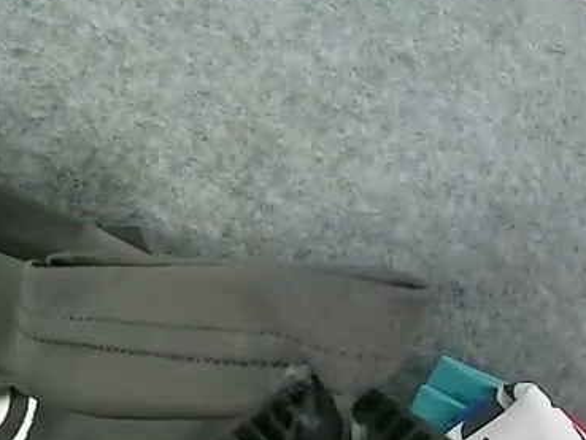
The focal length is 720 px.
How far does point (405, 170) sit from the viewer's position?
1.243 ft

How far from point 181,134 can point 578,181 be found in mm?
222

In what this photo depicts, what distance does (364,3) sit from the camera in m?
0.400

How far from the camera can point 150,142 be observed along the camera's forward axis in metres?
0.352

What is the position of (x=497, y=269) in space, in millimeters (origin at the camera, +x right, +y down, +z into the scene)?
(109, 26, 376)

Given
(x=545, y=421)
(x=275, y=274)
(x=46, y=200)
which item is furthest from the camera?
(x=46, y=200)

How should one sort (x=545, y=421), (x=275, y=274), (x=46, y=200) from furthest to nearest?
(x=46, y=200) > (x=545, y=421) > (x=275, y=274)

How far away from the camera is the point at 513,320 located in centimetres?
37.0

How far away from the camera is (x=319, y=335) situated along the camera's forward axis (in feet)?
0.465

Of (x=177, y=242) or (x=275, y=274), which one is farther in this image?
(x=177, y=242)

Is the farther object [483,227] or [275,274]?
[483,227]

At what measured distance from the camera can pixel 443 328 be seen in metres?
0.358

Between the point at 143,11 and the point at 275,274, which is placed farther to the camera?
the point at 143,11

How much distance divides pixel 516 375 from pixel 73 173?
23.8 centimetres

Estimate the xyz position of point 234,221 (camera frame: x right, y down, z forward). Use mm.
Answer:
(-28, 1, 351)

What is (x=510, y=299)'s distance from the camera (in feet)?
1.222

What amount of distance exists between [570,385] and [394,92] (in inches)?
7.21

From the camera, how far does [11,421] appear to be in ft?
0.799

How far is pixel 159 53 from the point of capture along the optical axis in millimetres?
365

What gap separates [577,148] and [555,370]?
0.131 meters

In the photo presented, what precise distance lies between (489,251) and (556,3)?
0.166 meters

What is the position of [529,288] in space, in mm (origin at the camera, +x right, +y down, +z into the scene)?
(128, 37, 377)

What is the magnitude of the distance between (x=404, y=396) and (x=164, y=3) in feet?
0.739
